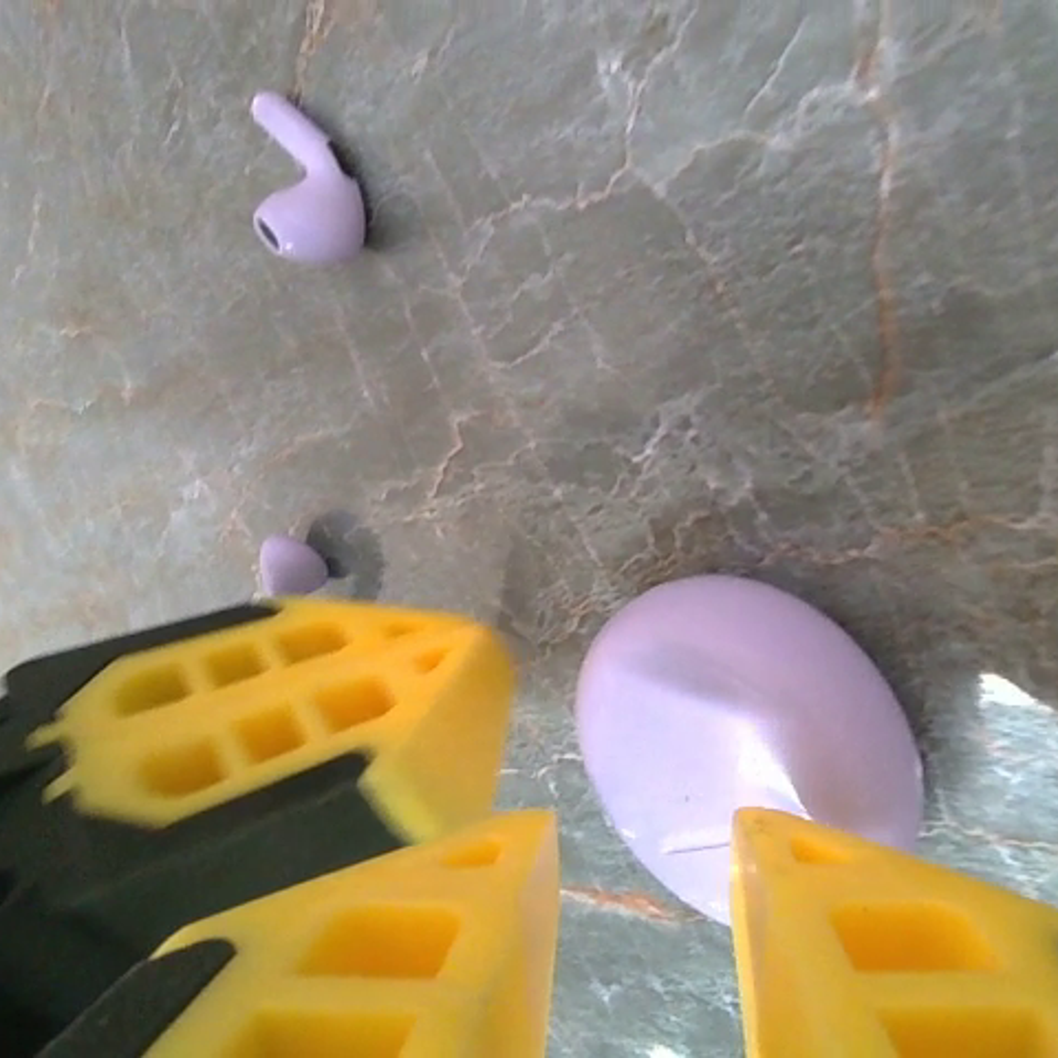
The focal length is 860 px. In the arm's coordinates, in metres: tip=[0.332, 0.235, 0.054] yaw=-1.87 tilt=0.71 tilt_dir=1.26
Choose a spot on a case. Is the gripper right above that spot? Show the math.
Case: at (748, 717)
Where the gripper would land: (723, 776)
Error right in the picture ≈ 0.002 m
Error up in the picture ≈ 0.009 m
Picture right, in the arm's axes = (cos(yaw), sin(yaw)) = (cos(-1.87), sin(-1.87)) = (-0.295, -0.956)
Picture up, in the arm's axes = (-sin(yaw), cos(yaw)) = (0.956, -0.295)
Move = error right × picture right + error up × picture up = 0.002 × (-0.295, -0.956) + 0.009 × (0.956, -0.295) = (0.008, -0.005) m
Target = tip + move = (0.332, 0.235) + (0.008, -0.005) = (0.340, 0.230) m
Distance to move = √(0.008² + (-0.005)²) = 0.009 m
Lined up (within 0.02 m)? 0.009 < 0.02, so yes
